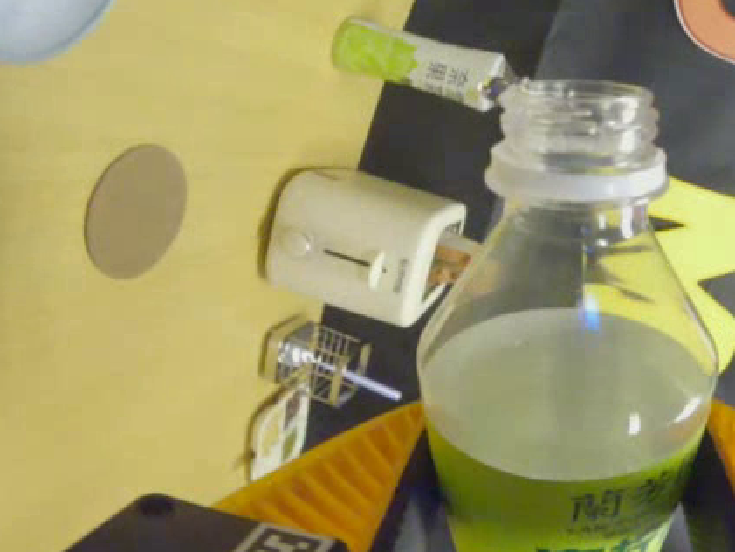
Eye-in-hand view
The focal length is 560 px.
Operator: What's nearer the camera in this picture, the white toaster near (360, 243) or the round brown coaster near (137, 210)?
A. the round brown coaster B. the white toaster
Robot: A.
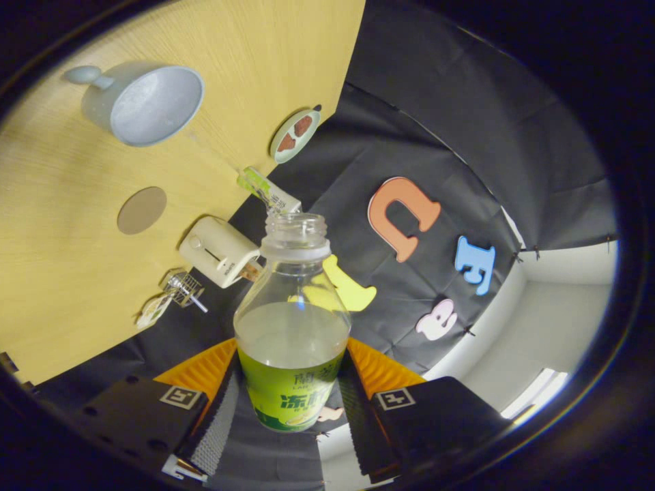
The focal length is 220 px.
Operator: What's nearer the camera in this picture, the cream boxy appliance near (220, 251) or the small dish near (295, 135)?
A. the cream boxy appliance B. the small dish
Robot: A.
